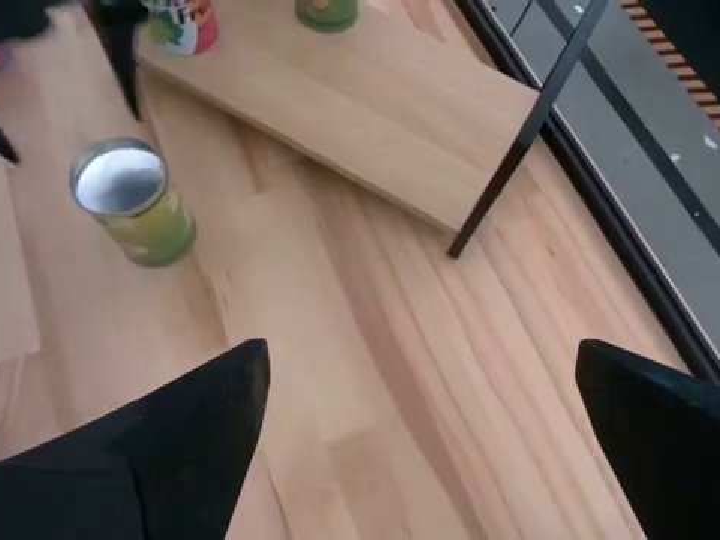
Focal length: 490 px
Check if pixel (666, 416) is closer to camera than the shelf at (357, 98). yes
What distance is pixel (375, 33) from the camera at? 51.9cm
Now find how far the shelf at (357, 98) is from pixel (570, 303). 29.1cm
